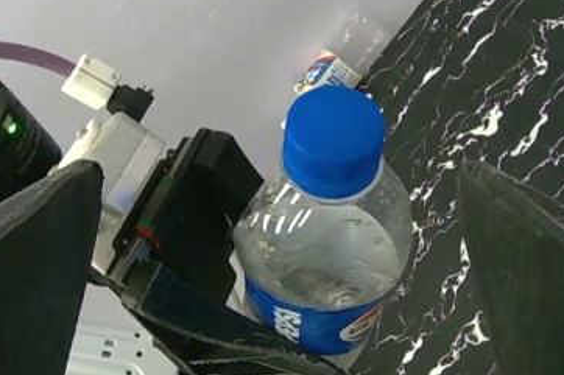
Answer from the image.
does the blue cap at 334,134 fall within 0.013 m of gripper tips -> no
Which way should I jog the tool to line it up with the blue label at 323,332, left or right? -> right
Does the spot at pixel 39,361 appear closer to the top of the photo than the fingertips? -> no
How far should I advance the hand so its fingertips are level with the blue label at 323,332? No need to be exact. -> 1 cm
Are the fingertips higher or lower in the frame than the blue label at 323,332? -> higher
